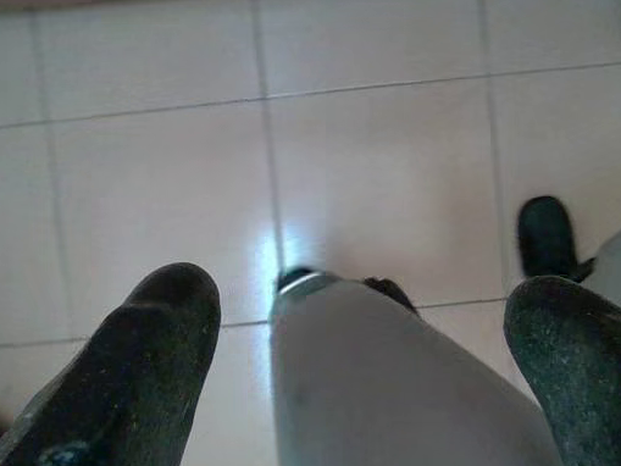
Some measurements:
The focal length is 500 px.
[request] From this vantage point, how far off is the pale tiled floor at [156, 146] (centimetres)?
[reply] Around 65.0 cm
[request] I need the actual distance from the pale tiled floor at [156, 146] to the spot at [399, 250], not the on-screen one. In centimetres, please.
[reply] Around 34.2 cm
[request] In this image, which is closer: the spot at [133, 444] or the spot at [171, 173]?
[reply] The spot at [133, 444]
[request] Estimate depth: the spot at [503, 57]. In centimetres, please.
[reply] Around 61.3 cm
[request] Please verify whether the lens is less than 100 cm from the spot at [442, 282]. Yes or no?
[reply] Yes
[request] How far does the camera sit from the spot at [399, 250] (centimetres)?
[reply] Around 63.5 cm
